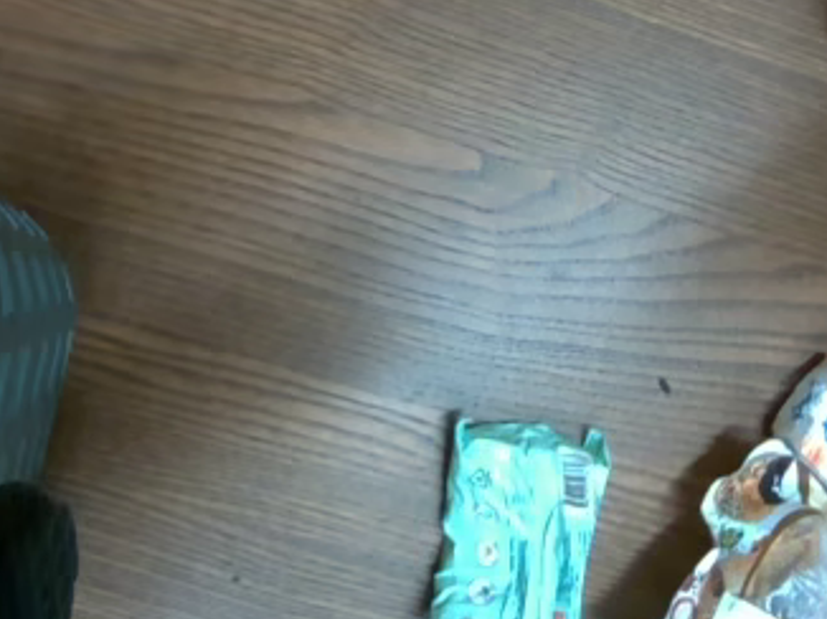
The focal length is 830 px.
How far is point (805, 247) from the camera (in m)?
0.420
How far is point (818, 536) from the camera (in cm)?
38.0
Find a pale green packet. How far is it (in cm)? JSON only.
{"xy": [523, 478], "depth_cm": 36.8}
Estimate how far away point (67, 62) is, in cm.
36.9
